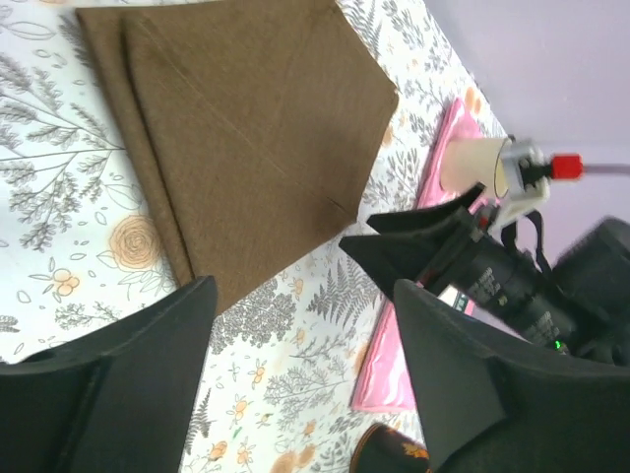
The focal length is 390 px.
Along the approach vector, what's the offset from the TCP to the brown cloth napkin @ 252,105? approx. 20.2cm
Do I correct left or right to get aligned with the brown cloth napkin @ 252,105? left
